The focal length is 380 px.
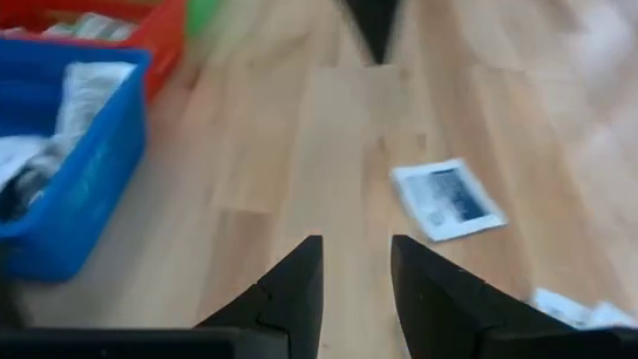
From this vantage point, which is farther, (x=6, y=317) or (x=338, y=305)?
(x=338, y=305)

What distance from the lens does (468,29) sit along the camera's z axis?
0.358 meters

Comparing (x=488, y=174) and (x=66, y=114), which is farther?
(x=488, y=174)

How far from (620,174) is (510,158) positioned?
2.81 inches

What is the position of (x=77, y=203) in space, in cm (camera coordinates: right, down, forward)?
(-9.9, 1.0, 15.7)

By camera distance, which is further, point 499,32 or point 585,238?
point 499,32

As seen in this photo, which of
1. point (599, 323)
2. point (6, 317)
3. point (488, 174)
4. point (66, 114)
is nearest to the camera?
point (6, 317)

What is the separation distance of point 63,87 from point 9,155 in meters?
0.046

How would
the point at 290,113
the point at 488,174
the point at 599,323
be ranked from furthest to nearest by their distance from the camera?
the point at 290,113 > the point at 488,174 > the point at 599,323

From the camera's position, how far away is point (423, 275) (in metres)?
0.079

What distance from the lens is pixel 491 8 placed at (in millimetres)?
393

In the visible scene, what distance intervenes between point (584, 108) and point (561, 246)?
144 mm

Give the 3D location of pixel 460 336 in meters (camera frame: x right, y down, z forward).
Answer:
(0.024, 0.027, 0.064)

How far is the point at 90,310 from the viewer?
16.3cm

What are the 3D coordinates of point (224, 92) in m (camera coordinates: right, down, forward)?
(-0.067, -0.062, 0.271)

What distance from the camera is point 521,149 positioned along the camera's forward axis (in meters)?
0.250

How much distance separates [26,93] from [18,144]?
37mm

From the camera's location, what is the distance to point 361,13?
0.214m

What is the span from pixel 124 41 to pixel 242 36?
13.9 centimetres

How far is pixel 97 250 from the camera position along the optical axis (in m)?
0.182

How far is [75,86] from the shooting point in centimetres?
19.6

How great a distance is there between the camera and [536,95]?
0.293 metres

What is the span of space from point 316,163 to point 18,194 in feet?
0.484
